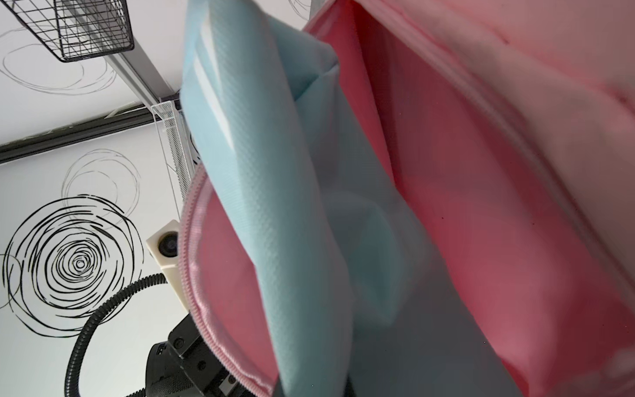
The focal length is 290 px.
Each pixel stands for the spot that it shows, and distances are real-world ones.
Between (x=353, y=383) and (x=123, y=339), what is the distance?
2.667ft

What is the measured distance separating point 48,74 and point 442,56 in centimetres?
79.9

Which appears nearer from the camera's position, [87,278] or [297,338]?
[297,338]

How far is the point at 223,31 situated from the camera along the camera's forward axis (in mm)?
62

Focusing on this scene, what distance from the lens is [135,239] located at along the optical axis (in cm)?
73.5

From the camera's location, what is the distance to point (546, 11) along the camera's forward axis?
0.282 feet

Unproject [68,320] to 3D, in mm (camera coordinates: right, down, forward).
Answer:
(-589, 267, 687)

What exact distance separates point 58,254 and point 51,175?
0.20 metres

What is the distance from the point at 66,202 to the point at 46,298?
0.717ft

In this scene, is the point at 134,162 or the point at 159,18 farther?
the point at 134,162

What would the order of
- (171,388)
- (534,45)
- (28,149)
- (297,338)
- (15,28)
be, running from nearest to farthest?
(297,338) < (534,45) < (171,388) < (15,28) < (28,149)

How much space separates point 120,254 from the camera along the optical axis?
725mm

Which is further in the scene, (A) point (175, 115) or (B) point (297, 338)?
(A) point (175, 115)

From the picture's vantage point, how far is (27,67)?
0.55 metres

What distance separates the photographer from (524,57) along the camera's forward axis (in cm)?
8.3

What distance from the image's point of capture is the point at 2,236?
0.71 meters

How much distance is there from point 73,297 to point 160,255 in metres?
0.66

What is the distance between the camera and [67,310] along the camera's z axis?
69.1 centimetres

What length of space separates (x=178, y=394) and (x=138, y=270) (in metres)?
0.55

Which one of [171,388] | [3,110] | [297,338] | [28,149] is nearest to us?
[297,338]

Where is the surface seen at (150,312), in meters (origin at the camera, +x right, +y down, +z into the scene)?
(-0.405, 0.256, 0.709)

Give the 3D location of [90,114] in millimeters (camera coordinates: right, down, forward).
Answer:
(-595, -207, 740)

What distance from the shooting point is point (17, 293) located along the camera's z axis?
0.69 metres
